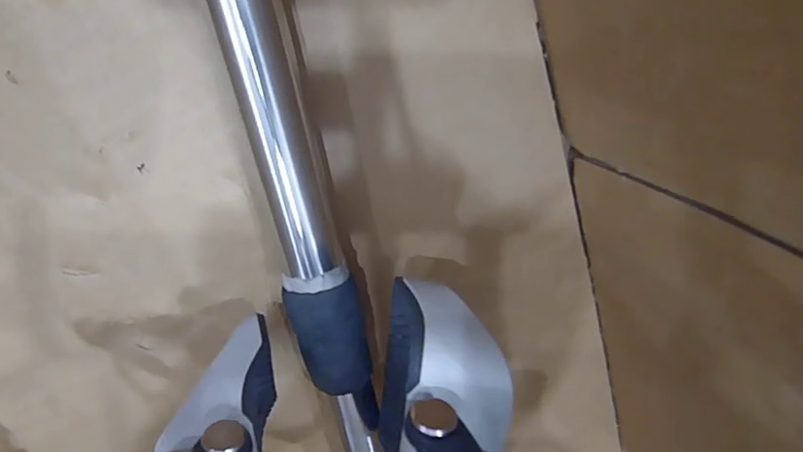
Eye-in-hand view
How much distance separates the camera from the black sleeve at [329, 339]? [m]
I'd say 0.125 m.
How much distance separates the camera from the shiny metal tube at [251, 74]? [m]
I'd say 0.097 m.
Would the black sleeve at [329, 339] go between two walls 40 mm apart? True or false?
True
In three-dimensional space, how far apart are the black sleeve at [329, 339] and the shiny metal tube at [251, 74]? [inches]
Just about 2.6 in.
